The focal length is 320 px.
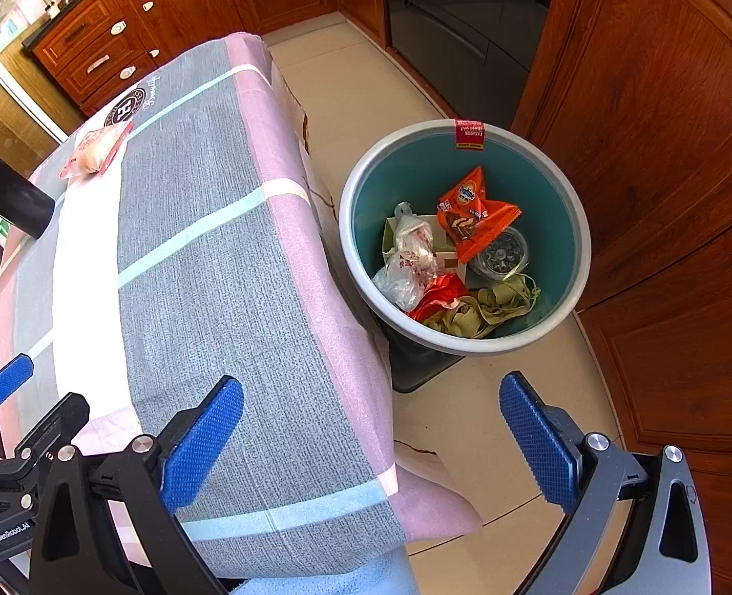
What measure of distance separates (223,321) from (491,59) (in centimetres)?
62.0

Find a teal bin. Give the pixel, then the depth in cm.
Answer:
(466, 136), 28.9 cm

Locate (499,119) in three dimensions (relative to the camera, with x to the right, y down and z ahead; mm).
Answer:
(272, -362, 525)

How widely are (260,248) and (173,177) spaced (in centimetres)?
13.4

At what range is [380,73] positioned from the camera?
890 mm

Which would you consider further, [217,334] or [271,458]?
[217,334]

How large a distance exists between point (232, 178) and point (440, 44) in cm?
66.3

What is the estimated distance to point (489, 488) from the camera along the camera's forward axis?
0.548m

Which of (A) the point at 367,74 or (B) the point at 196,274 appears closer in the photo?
(B) the point at 196,274

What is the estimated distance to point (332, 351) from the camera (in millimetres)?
180

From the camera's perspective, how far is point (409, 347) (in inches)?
17.73

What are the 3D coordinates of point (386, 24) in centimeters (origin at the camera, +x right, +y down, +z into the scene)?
(6.0, -85.1, 71.0)

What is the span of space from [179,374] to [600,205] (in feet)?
1.849

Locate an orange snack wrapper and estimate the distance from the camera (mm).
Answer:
[471, 213], 315 mm

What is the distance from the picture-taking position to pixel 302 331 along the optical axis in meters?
0.182

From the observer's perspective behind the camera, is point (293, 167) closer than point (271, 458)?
No

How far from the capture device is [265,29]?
930 millimetres

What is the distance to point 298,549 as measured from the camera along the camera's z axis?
5.67 inches

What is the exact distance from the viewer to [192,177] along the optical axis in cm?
22.8
